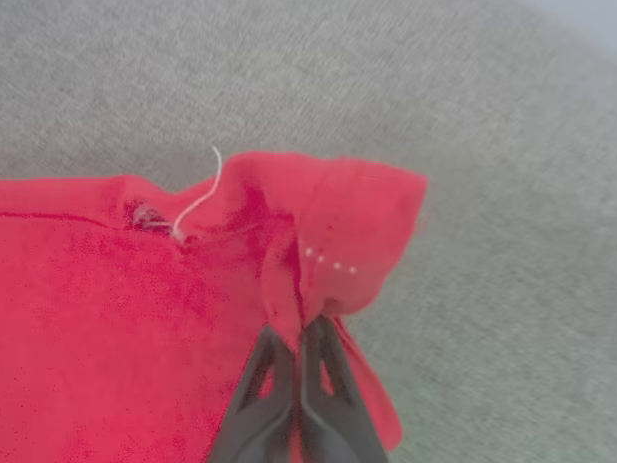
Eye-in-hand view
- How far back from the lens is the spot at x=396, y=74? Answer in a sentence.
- The spot at x=396, y=74 lies at roughly 7.8in from the camera.
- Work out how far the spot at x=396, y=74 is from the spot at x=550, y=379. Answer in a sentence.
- The distance separating the spot at x=396, y=74 and the spot at x=550, y=379 is roughly 5.1in.
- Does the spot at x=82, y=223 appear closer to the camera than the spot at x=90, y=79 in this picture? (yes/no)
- yes
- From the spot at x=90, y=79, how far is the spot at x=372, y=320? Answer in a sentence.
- distance from the spot at x=90, y=79 to the spot at x=372, y=320 is roughly 5.7in
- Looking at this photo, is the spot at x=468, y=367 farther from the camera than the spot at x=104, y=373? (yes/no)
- yes
